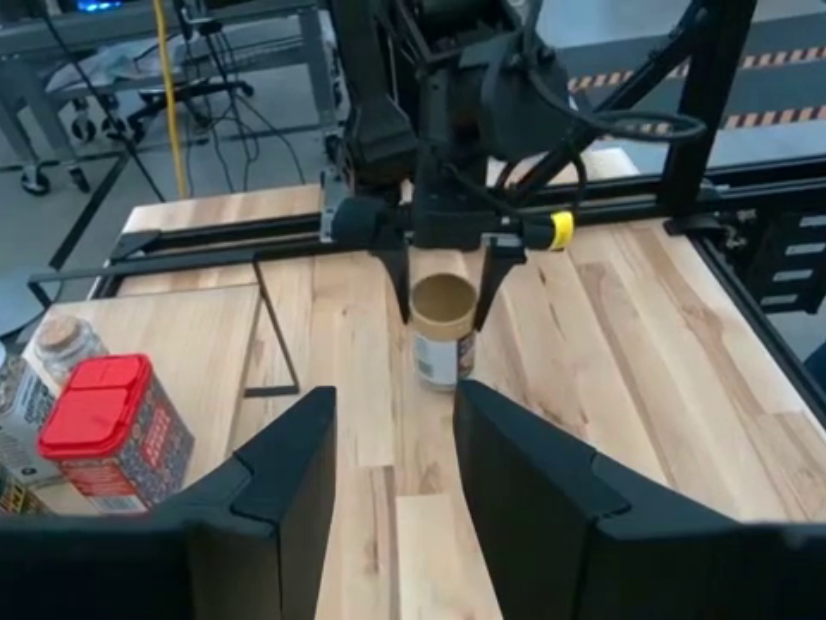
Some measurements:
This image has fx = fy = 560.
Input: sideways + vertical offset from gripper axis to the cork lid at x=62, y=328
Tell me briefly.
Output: Move 20.7cm left and 8.2cm down.
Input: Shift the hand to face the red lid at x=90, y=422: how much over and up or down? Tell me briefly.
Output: 14.4cm left and 9.4cm down, roughly.
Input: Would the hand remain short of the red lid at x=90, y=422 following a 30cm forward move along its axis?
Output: Nope.
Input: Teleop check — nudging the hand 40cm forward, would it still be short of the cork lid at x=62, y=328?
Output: Nope.
